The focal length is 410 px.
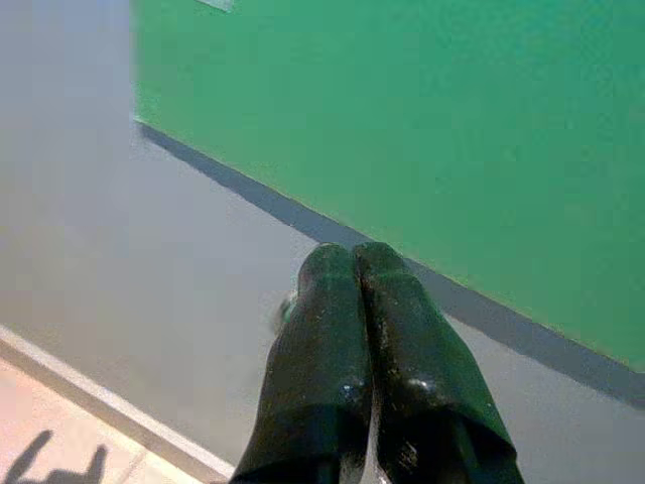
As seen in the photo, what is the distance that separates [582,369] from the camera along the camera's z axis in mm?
268

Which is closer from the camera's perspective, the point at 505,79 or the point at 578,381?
the point at 505,79

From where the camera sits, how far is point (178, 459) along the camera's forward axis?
2.216 ft

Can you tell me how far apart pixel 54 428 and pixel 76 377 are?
11.4cm

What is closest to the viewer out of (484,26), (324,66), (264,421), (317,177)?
(264,421)

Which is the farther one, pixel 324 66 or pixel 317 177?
pixel 317 177

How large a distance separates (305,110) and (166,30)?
0.10m

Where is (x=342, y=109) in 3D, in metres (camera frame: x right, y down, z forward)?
(0.011, -0.069, 0.221)

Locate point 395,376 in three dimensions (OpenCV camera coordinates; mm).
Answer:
(11, 21, 60)

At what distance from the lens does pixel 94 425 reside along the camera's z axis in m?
0.71

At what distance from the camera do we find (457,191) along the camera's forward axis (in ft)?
0.73

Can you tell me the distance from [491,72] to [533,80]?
18mm

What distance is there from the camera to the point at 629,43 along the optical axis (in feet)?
0.53

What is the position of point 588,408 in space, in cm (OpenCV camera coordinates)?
(18.7, 12.1, 28.5)

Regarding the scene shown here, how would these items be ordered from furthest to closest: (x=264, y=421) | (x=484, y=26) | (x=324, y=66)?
(x=324, y=66)
(x=484, y=26)
(x=264, y=421)

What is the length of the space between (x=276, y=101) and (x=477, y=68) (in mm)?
108

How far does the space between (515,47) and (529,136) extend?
0.04 metres

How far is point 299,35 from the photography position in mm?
210

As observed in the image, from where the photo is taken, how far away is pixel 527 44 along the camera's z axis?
17.5cm

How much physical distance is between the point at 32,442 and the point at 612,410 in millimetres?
824

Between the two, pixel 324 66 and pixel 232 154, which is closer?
pixel 324 66

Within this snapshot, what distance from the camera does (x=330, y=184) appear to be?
0.825ft

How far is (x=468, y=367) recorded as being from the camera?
0.209 ft
